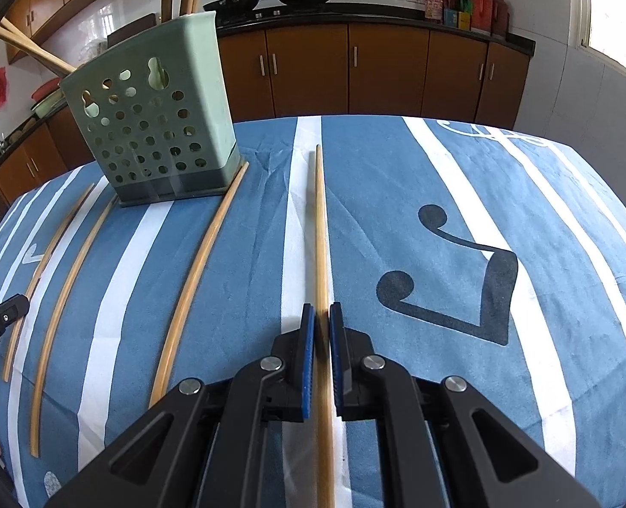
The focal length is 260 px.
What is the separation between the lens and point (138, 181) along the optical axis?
7.42 inches

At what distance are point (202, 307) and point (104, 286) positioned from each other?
92 mm

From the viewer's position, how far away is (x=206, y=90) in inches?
5.48

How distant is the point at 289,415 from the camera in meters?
0.07

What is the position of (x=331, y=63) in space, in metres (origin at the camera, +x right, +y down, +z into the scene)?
(0.079, -0.892, 1.001)

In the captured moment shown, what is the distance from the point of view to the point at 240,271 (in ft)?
0.50

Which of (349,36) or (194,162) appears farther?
(349,36)

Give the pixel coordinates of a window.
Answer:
(617, 15)

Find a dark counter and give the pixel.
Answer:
[365, 13]

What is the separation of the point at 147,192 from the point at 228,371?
0.17 m

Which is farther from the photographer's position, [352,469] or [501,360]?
[501,360]

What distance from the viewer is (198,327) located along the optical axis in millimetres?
130

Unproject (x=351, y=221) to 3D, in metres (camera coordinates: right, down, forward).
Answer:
(0.026, -0.022, 0.174)

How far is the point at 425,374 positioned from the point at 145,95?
23.6cm

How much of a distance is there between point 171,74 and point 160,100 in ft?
0.07

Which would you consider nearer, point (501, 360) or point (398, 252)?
point (501, 360)

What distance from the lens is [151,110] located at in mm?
139

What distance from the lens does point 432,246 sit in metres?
0.16

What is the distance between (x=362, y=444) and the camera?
9.0cm
